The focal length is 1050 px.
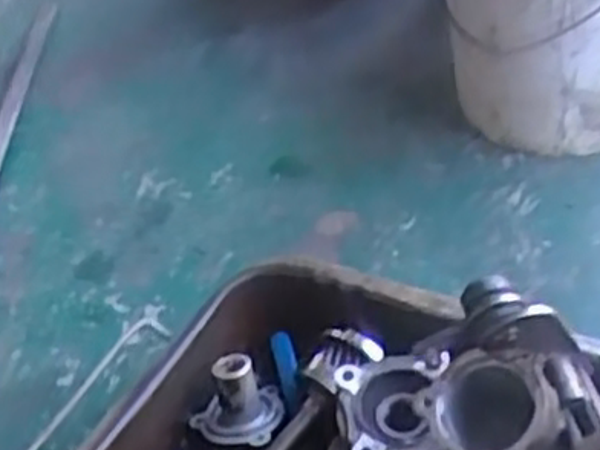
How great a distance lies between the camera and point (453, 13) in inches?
44.10

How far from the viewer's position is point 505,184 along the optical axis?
45.61 inches

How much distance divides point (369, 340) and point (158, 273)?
1.041ft

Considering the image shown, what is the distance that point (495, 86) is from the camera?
116.6 cm

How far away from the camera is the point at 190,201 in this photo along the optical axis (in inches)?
47.24

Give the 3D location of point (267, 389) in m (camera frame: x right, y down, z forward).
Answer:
(-0.029, 0.147, 0.934)

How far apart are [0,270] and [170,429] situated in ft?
1.129

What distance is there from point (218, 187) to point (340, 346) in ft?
1.255

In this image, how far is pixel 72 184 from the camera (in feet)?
4.179

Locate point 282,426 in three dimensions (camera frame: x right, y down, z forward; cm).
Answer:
(-1.5, 17.3, 89.9)

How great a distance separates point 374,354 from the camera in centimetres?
89.6

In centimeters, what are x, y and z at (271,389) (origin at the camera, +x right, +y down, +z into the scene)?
(-2.5, 14.7, 93.8)

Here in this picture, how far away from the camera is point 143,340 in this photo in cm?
100.9

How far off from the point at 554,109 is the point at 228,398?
1.612 feet

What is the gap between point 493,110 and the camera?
120.1 centimetres

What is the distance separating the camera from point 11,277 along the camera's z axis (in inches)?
44.96
